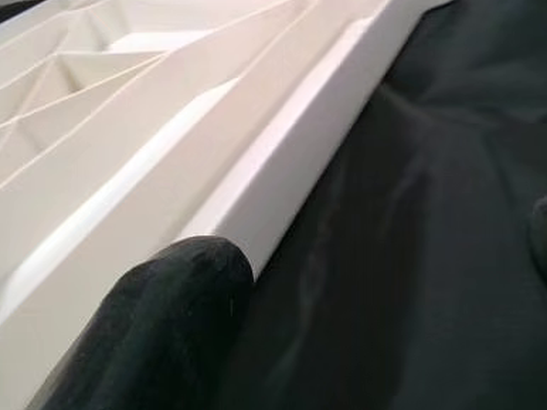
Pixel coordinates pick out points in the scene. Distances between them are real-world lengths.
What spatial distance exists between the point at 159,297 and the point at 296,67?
191 mm

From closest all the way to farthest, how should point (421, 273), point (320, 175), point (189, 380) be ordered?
point (189, 380) → point (421, 273) → point (320, 175)

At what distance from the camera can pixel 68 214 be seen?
0.242 meters

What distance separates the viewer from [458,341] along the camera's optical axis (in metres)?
0.148

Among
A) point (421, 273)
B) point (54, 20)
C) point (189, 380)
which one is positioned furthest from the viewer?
point (54, 20)

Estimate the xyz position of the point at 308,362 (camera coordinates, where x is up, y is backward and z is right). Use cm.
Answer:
(-4.3, -15.7, 1.0)

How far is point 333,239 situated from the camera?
19.2cm

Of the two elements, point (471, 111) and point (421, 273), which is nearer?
point (421, 273)

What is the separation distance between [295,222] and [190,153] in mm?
43

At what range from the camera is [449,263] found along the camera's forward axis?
0.559ft

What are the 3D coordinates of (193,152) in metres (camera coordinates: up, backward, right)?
(0.018, -0.198, -0.027)

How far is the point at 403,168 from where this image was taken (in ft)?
0.703

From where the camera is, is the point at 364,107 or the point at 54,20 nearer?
the point at 364,107

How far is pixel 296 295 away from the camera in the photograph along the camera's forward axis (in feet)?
0.580

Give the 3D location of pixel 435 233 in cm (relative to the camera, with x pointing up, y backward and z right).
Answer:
(-0.9, -18.2, 5.3)

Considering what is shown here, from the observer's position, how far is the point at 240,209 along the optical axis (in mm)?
188

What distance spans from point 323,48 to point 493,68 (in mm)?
82

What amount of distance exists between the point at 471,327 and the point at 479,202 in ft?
0.173

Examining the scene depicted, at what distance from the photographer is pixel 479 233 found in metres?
0.177

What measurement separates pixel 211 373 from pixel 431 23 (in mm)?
299

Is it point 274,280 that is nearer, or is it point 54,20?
point 274,280

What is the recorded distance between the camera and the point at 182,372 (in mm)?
74

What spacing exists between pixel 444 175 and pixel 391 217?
29mm
